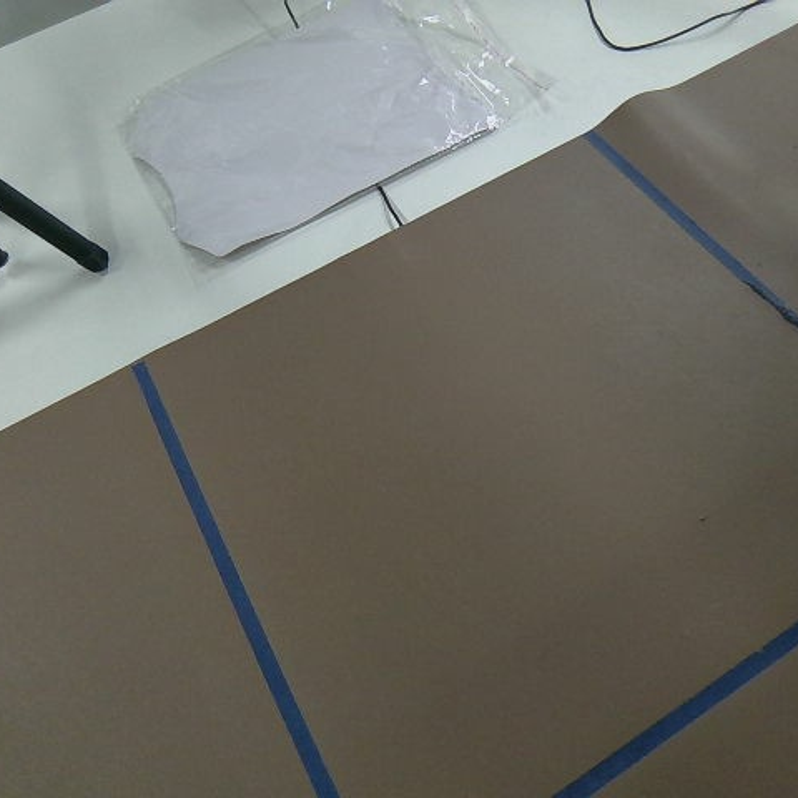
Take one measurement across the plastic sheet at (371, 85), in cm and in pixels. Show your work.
Actual span ~ 40.6 cm
Edge pixels: (166, 185), (487, 29)
Span in the image = sqrt((487 - 166)**2 + (185 - 29)**2) = 357 px
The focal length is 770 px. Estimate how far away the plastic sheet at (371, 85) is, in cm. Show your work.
Distance from the camera = focal length * actual span / span in the image = 770 * 40.6 / 357 = 87.6 cm
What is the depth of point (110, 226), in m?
0.791
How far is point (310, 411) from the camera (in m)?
0.531
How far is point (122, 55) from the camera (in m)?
0.943
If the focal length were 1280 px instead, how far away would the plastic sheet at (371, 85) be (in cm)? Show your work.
Distance from the camera = focal length * actual span / span in the image = 1280 * 40.6 / 357 = 145.6 cm
